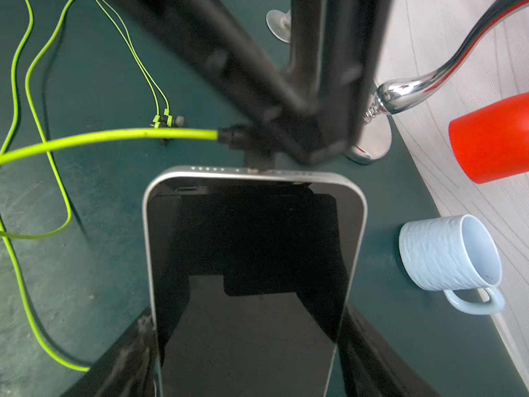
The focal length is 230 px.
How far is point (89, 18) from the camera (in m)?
0.282
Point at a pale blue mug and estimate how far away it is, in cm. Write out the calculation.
Location: (451, 258)
Edge pixels: (445, 217), (457, 309)
Span in the image = sqrt((457 - 445)**2 + (309 - 217)**2) = 93 px
Real span ~ 13.5 cm
Depth = focal length * real span / span in the image = 230 * 13.5 / 93 = 33.4 cm
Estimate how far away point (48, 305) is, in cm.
18.7
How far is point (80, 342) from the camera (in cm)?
18.8
